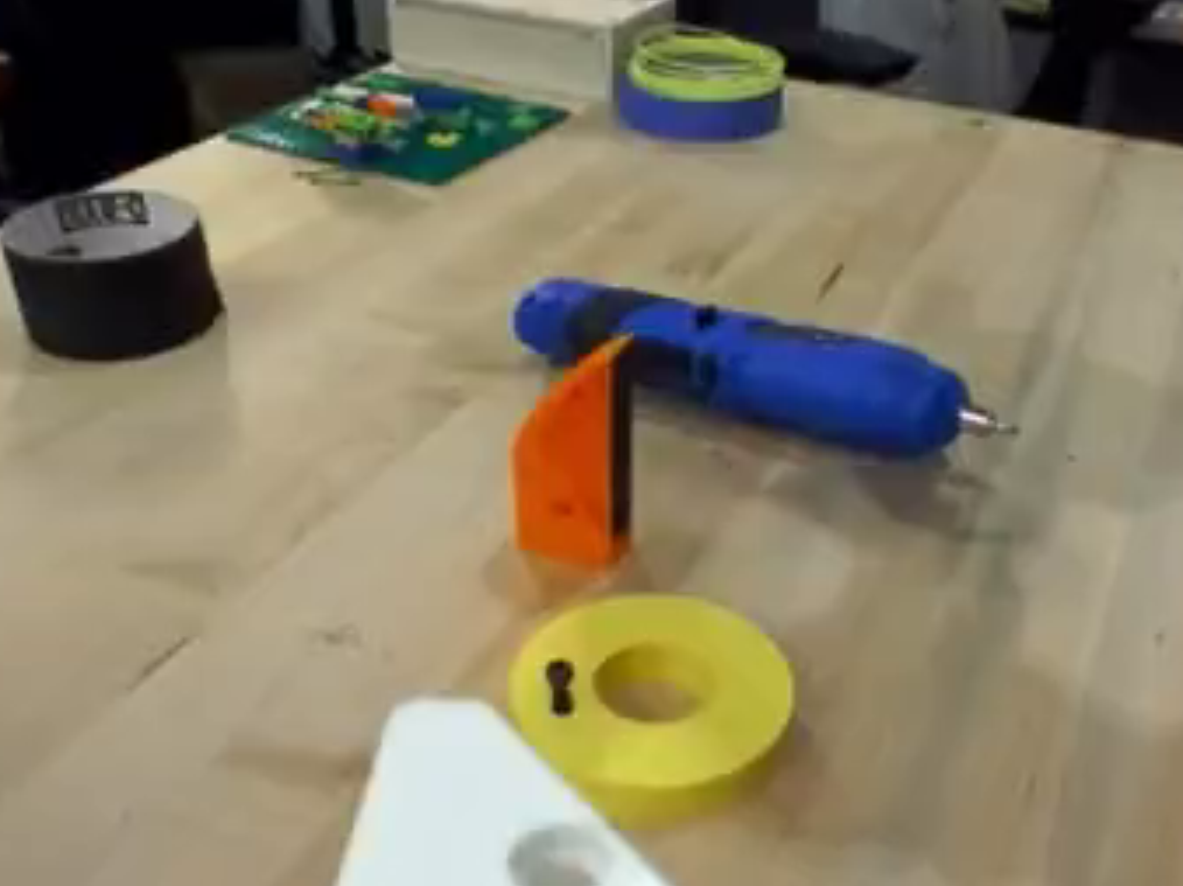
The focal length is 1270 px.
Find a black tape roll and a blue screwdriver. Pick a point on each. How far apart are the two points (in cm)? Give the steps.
Black tape roll: at (106, 250), depth ≈ 57.2 cm
Blue screwdriver: at (827, 383), depth ≈ 52.5 cm
Offset across the image ≈ 32.6 cm
Depth offset = 57.2 - 52.5 = 4.7 cm
Total distance = √(offset across the image² + depth offset²) = √(32.6² + 4.7²) = 32.9 cm
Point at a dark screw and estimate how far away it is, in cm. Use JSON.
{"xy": [558, 670], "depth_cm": 38.3}
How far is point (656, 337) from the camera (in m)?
0.554
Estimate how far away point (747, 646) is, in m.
0.415
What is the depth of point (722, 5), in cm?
157.2
